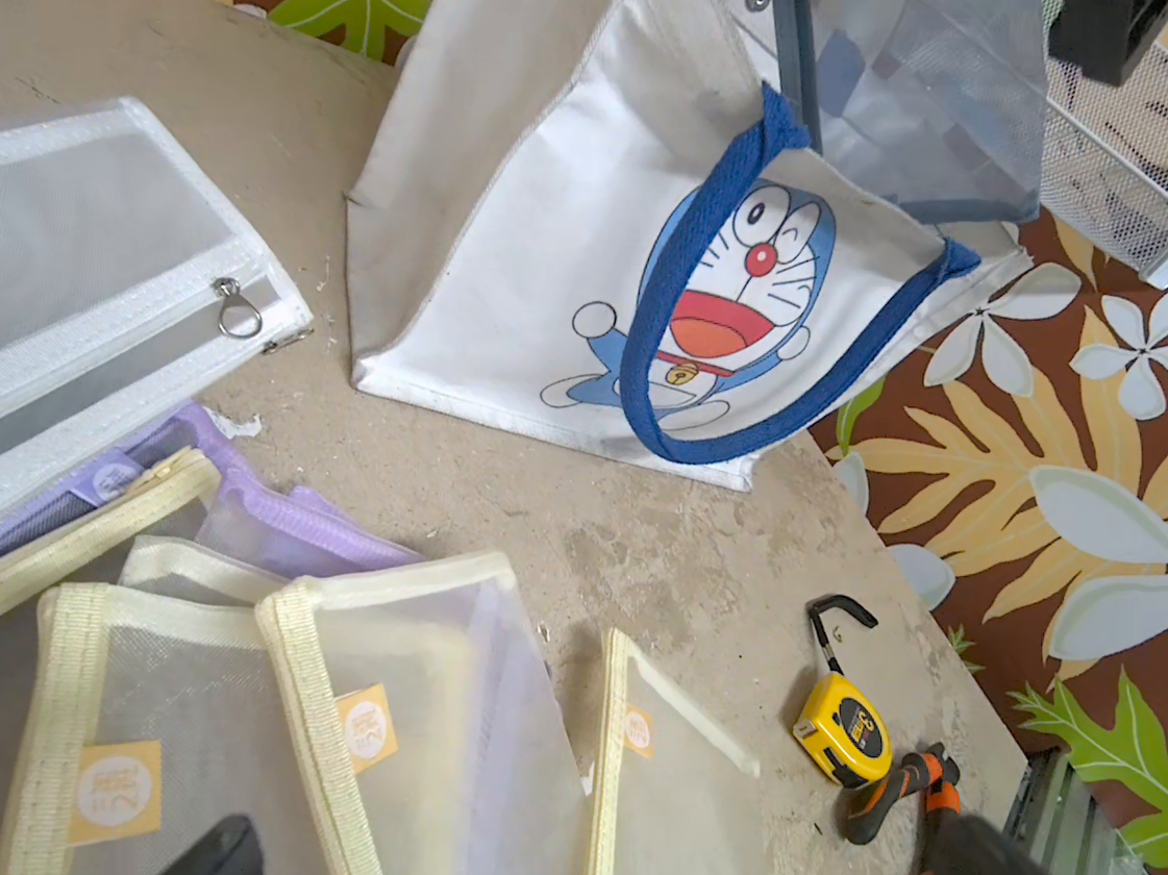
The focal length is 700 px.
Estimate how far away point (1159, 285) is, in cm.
53.7
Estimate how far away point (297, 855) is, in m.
0.190
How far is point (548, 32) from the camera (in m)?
0.292
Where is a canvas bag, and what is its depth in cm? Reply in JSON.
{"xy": [582, 103], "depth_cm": 27.6}
